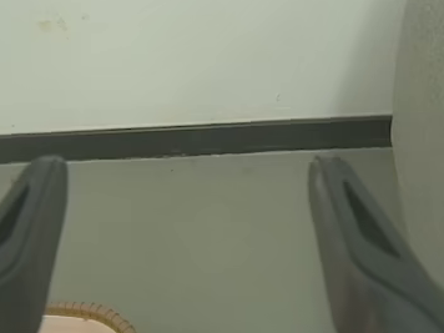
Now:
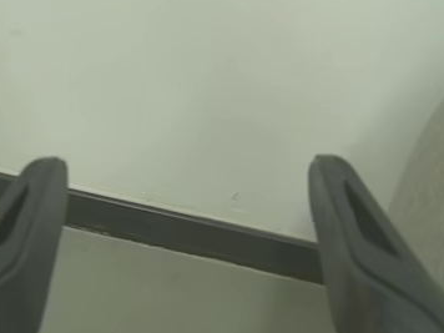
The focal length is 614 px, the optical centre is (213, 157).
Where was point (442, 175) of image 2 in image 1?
[425, 28]
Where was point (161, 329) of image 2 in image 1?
[249, 209]
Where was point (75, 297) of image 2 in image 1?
[178, 204]
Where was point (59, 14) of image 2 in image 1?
out of view
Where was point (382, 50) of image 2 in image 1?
out of view
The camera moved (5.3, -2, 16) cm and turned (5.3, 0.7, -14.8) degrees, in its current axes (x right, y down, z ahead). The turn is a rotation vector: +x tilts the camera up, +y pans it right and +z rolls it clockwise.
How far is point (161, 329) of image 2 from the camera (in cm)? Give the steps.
Same point in image 1: (249, 209)
Lens distortion: small
Without the rotation = (249, 209) rotated by (-5.3, -0.7, 14.8) degrees = (220, 273)
Shift in x = 220 - 161 = 59 px
Pixels from centre = 220 - 213 = 7 px
Depth = (focal length * move right - pixels from centre * move ahead) / shift = (614 * 5.3 - 7 * 16) / 59 = (3254.2 - 112) / 59 = 3142.2 / 59 = 53.3 cm
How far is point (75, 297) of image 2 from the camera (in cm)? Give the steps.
Same point in image 1: (178, 204)
Lens distortion: small
Without the rotation = (178, 204) rotated by (-5.3, -0.7, 14.8) degrees = (152, 249)
Shift in x = 152 - 75 = 77 px
Pixels from centre = 152 - 213 = -61 px
Depth = (focal length * move right - pixels from centre * move ahead) / shift = (614 * 5.3 - (-61) * 16) / 77 = (3254.2 - (-976)) / 77 = 4230.2 / 77 = 54.9 cm
